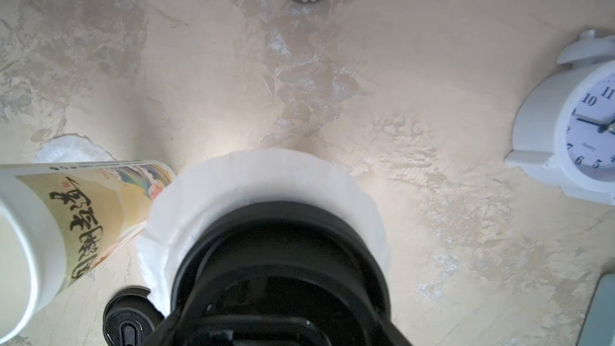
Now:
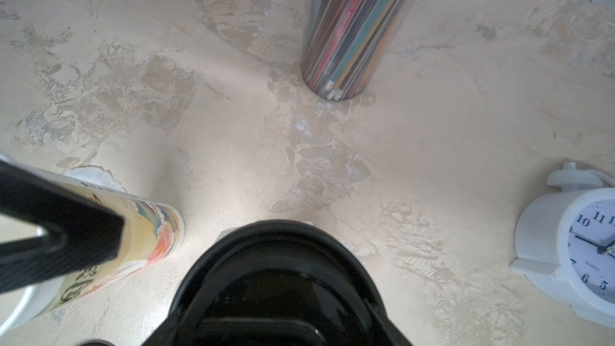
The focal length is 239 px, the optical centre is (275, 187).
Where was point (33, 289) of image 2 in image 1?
[39, 280]
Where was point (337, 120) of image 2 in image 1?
[317, 28]
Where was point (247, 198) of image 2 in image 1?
[232, 139]
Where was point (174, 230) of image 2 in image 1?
[166, 184]
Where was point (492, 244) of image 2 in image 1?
[488, 141]
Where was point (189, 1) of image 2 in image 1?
out of view
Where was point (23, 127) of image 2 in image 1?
out of view
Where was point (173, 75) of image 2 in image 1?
[116, 7]
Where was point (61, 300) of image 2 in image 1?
[73, 278]
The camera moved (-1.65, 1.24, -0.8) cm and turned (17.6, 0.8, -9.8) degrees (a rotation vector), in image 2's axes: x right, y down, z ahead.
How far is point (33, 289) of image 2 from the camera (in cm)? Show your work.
Same point in image 1: (39, 280)
Lens distortion: small
Corrected for the turn = (39, 280) rotated by (-17.6, -0.8, 9.8) degrees = (-29, 327)
Shift in x = -29 - 33 = -62 px
Pixels from centre = -29 - 275 = -304 px
Depth = (focal length · move right - pixels from centre · move ahead) / shift = (239 · (-1.65) - (-304) · (-0.8)) / (-62) = (-394.35 - 243.2) / (-62) = -637.55 / (-62) = 10.3 cm
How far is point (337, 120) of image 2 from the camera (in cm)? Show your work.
Same point in image 1: (317, 28)
Lens distortion: small, but non-square pixels can throw off triangulation
Depth by eye ≈ 28.0 cm
